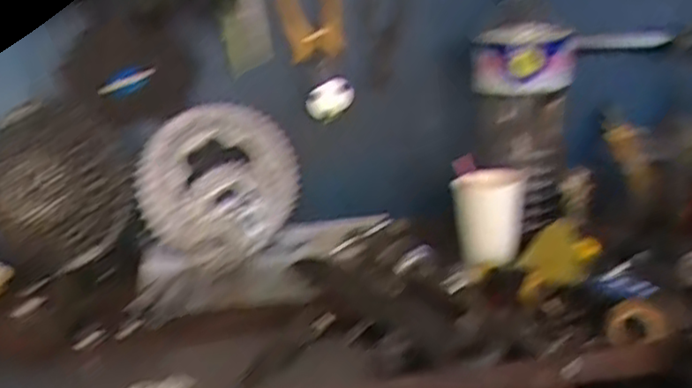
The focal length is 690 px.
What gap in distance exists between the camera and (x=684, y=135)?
36.24 inches

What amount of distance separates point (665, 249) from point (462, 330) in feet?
1.225

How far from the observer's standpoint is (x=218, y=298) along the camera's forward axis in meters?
0.715

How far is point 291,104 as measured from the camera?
83.9cm

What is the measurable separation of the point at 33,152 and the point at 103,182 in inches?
3.22

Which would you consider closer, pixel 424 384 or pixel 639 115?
pixel 424 384

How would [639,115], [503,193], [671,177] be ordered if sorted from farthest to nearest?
[639,115], [671,177], [503,193]

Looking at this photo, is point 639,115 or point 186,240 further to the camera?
point 639,115

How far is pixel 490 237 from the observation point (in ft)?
2.547

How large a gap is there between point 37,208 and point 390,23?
1.526 ft

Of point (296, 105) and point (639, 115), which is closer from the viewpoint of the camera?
point (296, 105)

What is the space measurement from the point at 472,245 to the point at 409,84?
23.2cm

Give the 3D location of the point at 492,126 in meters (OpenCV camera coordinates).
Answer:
(0.170, -0.079, 0.805)

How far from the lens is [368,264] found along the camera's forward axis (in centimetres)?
73.6

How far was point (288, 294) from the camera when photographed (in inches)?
28.27

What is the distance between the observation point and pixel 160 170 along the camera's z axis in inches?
30.63

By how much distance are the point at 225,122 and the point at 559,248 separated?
1.364ft

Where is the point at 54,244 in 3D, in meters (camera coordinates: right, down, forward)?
(-0.328, 0.057, 0.776)

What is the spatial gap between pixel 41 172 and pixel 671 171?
0.730 m

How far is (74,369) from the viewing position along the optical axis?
591 mm

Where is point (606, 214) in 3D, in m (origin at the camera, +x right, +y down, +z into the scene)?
(0.355, 0.028, 0.941)

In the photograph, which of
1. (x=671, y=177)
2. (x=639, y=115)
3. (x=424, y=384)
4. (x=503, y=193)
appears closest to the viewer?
(x=424, y=384)

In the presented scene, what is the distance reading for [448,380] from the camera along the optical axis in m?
0.481
